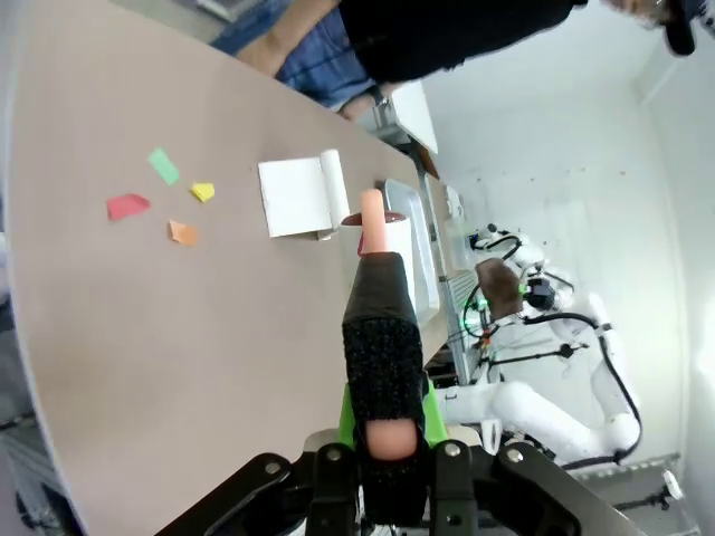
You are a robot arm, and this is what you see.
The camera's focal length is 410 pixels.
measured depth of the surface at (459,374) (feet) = 7.1
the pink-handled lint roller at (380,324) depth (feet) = 0.3
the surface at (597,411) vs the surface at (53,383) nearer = surface at (53,383)
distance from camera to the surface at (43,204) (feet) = 0.8
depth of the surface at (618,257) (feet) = 10.6
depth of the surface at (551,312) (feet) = 3.8
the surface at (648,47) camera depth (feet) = 7.6
